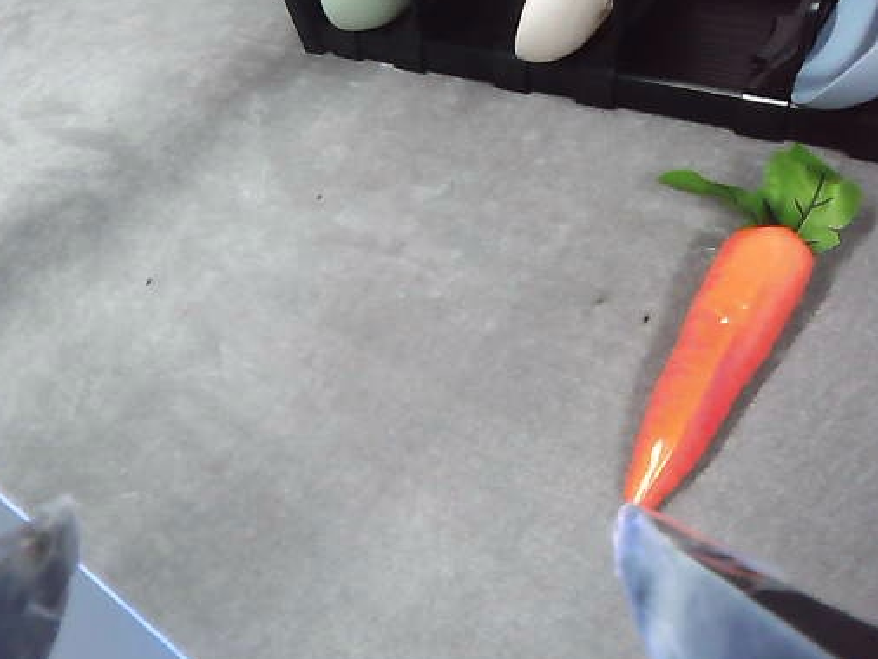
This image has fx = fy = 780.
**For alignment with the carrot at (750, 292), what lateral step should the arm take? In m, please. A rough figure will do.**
Right 0.17 meters

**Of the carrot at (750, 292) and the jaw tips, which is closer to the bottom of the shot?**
The jaw tips

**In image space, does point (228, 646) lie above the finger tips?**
No

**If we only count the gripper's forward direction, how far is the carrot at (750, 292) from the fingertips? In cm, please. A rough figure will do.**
20 centimeters

